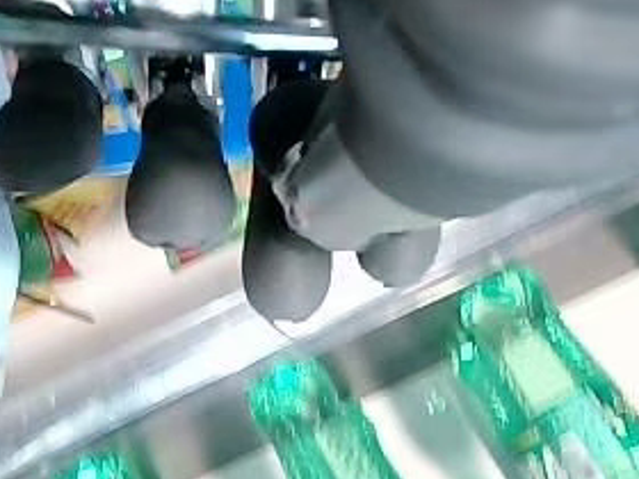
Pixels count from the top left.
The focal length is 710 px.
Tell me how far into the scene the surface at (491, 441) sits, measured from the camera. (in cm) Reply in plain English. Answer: The depth is 63.2 cm.
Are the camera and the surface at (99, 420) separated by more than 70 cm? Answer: no
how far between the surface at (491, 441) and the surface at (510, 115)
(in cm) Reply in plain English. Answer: 60.6 cm or so.
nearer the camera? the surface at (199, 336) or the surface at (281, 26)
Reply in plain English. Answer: Going with the surface at (281, 26).
